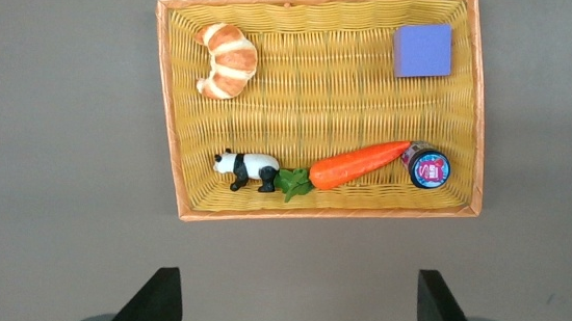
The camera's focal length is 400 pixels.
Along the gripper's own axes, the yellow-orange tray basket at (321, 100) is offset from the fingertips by 0 in to the right, 3 in up and 16 in forward.
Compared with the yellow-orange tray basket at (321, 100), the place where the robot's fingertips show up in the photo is lower.
